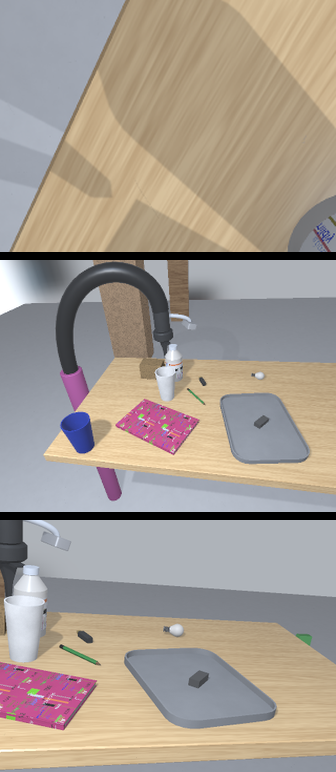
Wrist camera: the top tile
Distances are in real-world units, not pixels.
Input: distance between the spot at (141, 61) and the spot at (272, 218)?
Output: 9.7 centimeters
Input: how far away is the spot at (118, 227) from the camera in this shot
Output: 17.5 centimeters
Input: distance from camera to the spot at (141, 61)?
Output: 15.8 centimeters
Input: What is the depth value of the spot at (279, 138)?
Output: 16.0 centimeters
